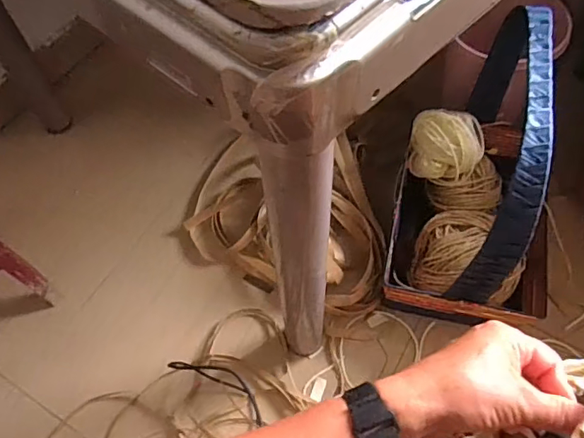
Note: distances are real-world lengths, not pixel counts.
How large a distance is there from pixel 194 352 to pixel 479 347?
746 mm

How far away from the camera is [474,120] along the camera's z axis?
3.315 ft

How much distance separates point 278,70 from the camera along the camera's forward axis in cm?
31.8

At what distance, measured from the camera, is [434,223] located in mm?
967

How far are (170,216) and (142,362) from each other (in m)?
0.33

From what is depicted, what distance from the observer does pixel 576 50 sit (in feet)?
4.39

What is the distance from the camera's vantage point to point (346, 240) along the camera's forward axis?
42.49 inches

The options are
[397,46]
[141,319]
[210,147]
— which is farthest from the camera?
[210,147]

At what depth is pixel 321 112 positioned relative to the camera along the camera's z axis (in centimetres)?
36.0

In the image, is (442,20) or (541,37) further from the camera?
(541,37)

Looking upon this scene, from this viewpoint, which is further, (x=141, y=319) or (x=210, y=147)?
(x=210, y=147)

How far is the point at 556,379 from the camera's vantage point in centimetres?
33.7

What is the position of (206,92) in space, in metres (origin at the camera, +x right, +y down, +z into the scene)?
(-0.067, -0.098, 0.387)

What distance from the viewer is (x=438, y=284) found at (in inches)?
35.92

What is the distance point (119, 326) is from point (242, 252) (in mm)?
286

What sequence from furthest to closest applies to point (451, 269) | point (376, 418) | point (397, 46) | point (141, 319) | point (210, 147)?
point (210, 147), point (141, 319), point (451, 269), point (397, 46), point (376, 418)

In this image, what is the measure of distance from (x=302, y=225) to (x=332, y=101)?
8.08 inches

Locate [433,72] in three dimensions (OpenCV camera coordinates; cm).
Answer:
(33.3, -34.5, 117.3)

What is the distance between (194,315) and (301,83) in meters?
0.77

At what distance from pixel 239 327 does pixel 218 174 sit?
36.0 cm

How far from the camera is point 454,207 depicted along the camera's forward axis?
1030 mm

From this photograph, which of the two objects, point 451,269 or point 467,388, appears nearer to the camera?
point 467,388

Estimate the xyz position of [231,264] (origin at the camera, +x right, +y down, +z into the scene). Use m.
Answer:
(-0.128, 0.097, 1.060)
